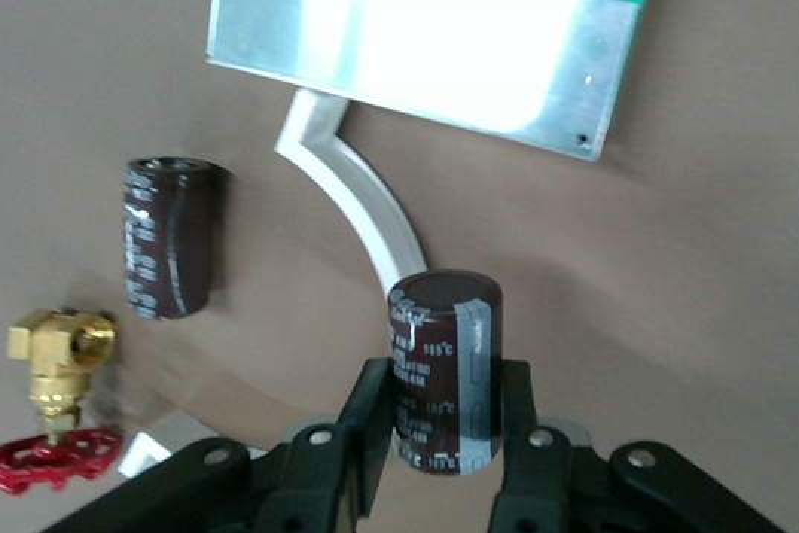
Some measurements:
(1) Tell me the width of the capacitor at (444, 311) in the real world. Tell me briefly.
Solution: To grasp the capacitor at (444, 311), the gripper must open about 28 mm.
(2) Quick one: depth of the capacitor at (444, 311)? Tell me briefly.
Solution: In camera coordinates, the capacitor at (444, 311) has a depth of 140 mm.
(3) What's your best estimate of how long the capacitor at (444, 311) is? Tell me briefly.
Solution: The estimated length of the capacitor at (444, 311) is 53 mm.
